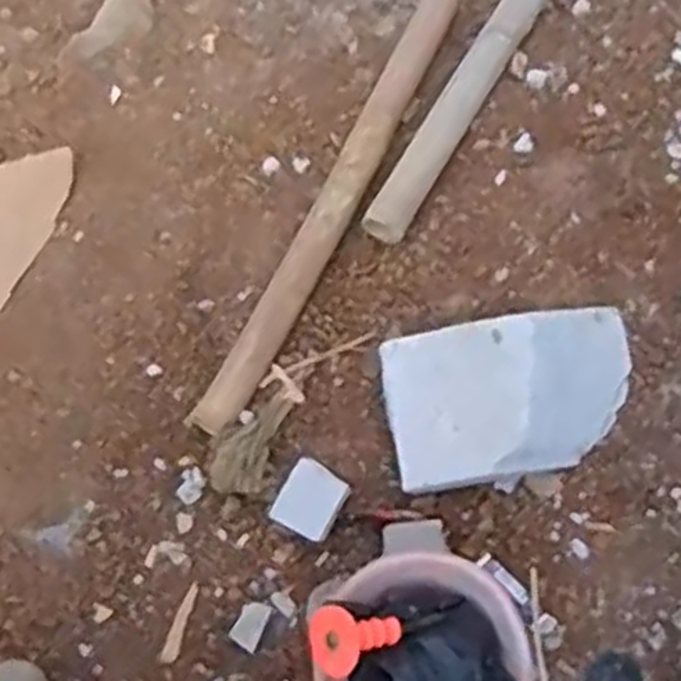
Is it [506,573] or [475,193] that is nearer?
[506,573]

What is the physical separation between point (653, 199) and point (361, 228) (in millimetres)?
437

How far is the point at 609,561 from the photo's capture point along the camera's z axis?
1.261 meters

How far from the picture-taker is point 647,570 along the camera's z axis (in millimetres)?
1249

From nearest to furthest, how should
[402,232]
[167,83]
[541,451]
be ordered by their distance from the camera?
[541,451] → [402,232] → [167,83]

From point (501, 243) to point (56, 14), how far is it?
808mm

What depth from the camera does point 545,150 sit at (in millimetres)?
1467

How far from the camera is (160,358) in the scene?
1.390 m

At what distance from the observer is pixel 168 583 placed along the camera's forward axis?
1.267 m

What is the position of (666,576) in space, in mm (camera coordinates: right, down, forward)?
(426, 308, 1242)

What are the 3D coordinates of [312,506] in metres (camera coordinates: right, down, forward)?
(-0.037, 0.220, 1.267)

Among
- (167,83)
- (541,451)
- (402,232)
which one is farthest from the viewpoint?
(167,83)

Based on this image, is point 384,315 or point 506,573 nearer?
point 506,573

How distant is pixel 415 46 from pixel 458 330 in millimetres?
490

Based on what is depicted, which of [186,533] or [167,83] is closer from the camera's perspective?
[186,533]

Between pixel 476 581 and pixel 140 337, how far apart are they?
0.598 meters

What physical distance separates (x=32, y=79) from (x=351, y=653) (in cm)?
102.6

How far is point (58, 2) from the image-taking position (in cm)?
160.2

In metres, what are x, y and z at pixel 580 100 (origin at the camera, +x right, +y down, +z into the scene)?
(0.369, -0.368, 1.507)

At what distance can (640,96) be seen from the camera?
1516 mm

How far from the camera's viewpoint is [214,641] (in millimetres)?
1237

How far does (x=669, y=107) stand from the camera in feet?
4.952

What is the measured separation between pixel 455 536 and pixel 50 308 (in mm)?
664
